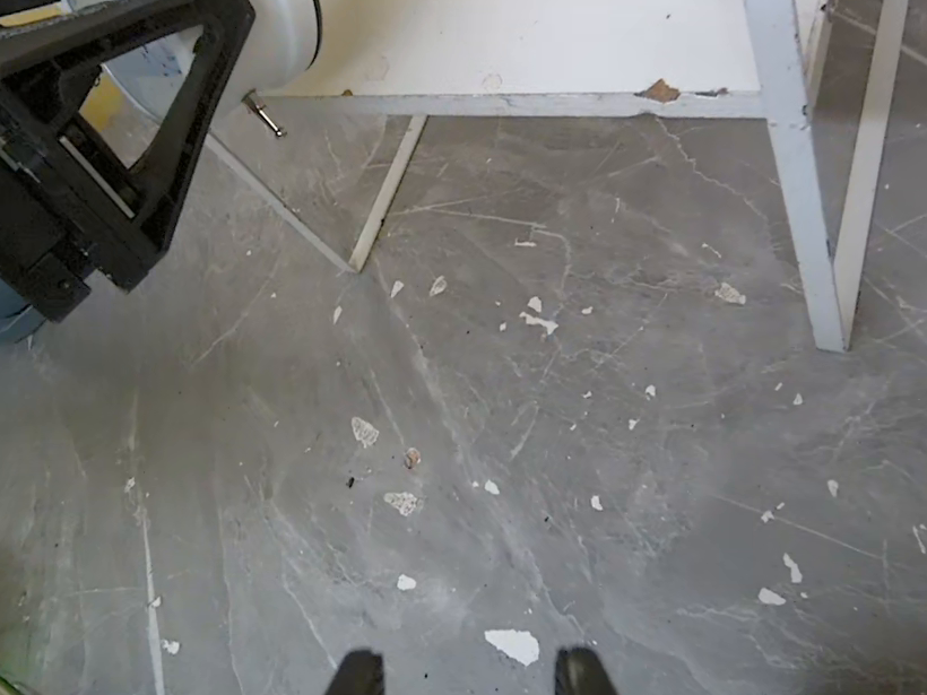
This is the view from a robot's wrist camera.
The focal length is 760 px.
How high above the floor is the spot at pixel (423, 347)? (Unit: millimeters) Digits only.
0
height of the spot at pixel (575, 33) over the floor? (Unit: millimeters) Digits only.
161
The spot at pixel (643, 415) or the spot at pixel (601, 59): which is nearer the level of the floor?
spot at pixel (643, 415)
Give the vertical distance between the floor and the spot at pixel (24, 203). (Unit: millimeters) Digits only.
250
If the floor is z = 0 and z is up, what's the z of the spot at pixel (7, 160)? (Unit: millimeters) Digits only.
258
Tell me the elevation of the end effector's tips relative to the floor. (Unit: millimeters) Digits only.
248
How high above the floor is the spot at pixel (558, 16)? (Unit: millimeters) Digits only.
161
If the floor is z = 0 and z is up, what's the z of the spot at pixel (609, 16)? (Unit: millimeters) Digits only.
160
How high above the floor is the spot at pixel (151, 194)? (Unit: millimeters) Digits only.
230
